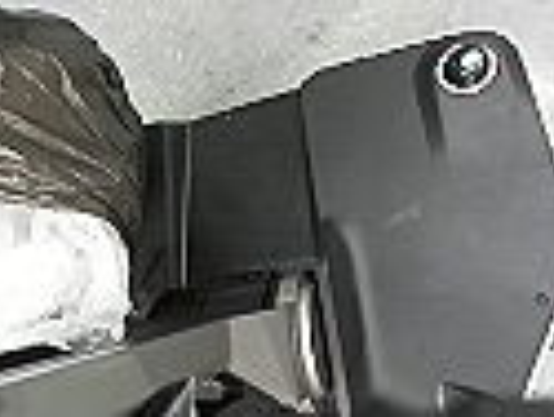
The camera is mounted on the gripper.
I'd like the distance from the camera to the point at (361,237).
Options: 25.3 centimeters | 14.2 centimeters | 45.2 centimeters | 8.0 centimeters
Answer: 45.2 centimeters
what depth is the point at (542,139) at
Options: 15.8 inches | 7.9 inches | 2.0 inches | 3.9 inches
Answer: 15.8 inches
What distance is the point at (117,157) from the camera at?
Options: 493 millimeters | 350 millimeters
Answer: 350 millimeters
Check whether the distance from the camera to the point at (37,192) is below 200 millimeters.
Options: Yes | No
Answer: No
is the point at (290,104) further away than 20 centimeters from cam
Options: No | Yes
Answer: Yes
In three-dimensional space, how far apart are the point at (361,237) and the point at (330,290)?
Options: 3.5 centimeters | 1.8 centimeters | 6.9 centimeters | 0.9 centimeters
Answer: 6.9 centimeters
